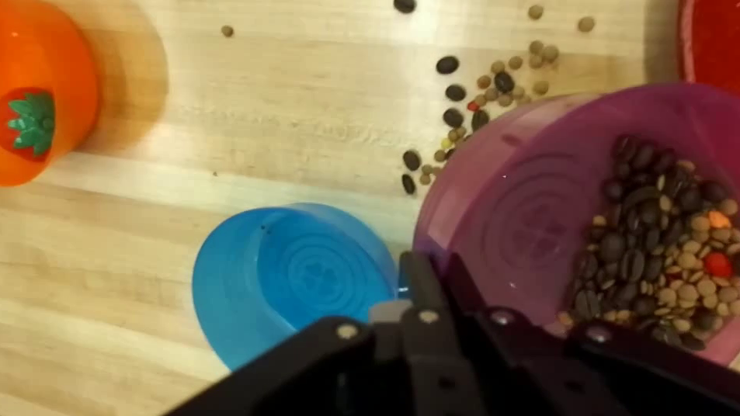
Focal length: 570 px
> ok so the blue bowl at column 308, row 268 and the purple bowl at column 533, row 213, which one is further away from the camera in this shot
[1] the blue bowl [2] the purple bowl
1
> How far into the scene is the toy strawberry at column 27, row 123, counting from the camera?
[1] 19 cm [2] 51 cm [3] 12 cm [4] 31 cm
4
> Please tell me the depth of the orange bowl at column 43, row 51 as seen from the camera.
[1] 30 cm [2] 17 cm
1
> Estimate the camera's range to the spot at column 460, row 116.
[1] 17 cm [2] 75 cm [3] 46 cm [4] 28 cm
4
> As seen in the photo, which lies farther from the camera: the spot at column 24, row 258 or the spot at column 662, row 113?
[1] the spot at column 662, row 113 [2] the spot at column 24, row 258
2
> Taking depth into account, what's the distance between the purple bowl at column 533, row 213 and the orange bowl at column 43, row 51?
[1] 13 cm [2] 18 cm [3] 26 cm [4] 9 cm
3
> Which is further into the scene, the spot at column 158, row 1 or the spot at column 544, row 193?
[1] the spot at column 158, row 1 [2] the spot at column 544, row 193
1
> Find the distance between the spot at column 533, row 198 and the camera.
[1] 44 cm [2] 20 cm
2
